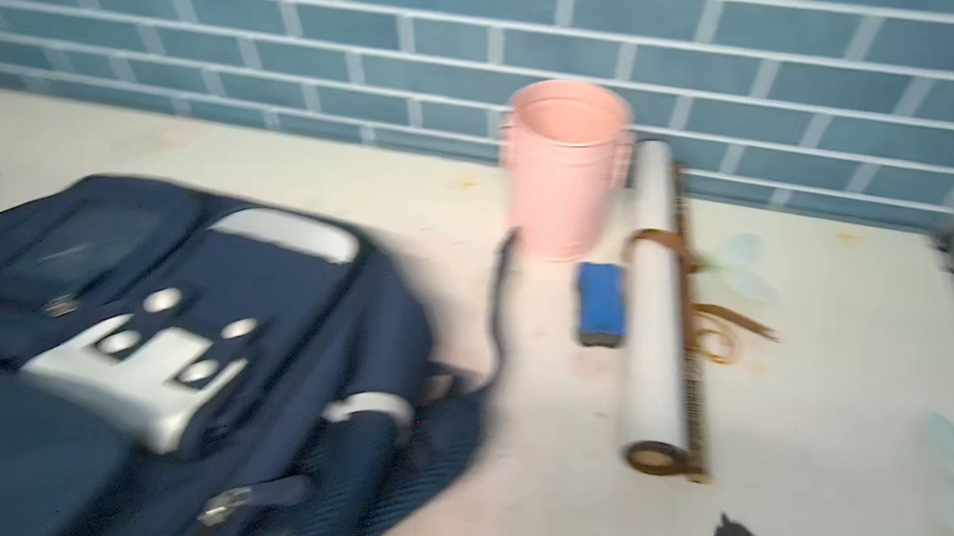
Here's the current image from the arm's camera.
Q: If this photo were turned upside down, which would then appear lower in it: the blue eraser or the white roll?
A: The blue eraser
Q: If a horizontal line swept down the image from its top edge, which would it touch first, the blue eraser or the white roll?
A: The blue eraser
